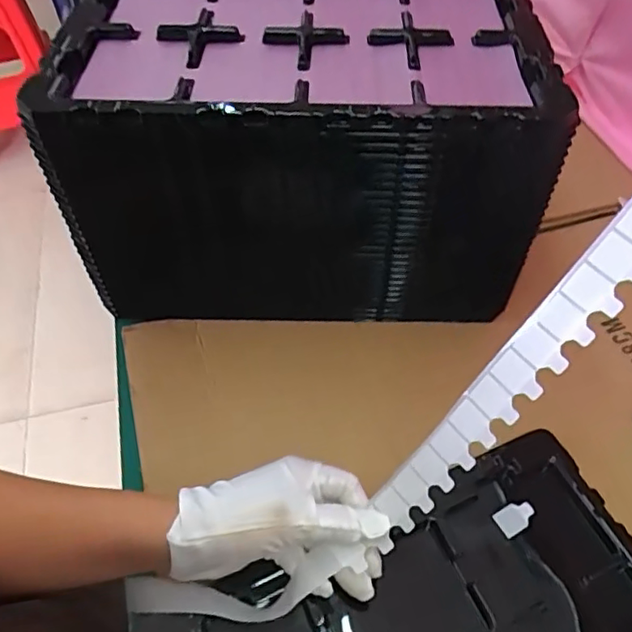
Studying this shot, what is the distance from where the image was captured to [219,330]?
1.763 ft

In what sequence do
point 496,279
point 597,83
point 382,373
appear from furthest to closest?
point 597,83
point 382,373
point 496,279

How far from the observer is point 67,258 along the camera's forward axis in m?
1.586

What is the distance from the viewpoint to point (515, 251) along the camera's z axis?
0.467m

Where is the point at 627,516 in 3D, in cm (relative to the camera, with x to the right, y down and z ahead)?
(22.7, 14.6, 41.9)

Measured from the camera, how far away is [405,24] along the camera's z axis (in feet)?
1.458

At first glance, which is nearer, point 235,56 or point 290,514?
point 290,514

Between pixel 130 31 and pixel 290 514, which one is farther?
pixel 130 31

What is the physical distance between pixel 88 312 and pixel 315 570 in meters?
1.416

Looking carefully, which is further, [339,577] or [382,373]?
[382,373]

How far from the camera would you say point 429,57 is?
42.7cm

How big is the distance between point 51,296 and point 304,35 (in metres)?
1.372

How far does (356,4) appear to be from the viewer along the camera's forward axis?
47.5 cm

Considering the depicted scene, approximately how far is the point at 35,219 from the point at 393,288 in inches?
53.39

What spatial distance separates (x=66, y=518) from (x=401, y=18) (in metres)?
0.428

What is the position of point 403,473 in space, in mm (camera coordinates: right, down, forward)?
(55, 99, 366)

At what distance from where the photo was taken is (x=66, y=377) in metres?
1.645

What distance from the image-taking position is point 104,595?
0.443 m

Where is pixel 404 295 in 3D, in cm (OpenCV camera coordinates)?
(7.8, -1.8, 50.6)

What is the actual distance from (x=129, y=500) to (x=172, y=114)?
0.803ft

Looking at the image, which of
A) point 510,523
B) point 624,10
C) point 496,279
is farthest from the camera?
point 624,10

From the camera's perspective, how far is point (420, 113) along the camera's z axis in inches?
14.81

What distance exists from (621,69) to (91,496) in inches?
29.42
